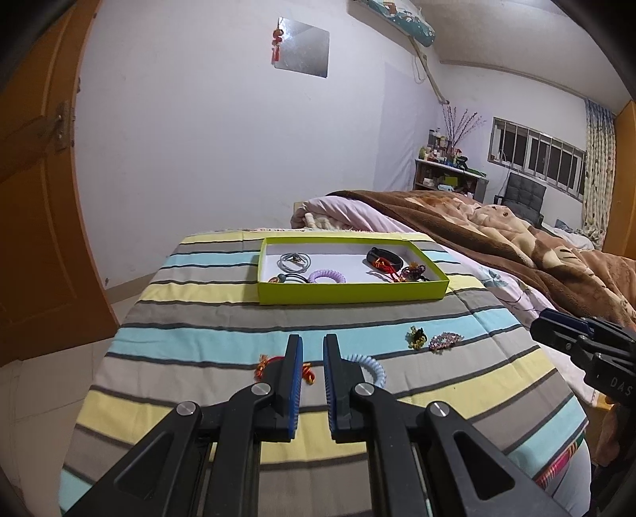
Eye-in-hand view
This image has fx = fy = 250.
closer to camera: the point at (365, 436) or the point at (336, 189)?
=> the point at (365, 436)
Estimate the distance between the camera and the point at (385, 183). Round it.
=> roughly 2.1 m
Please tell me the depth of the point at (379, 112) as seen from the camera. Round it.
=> roughly 1.6 m
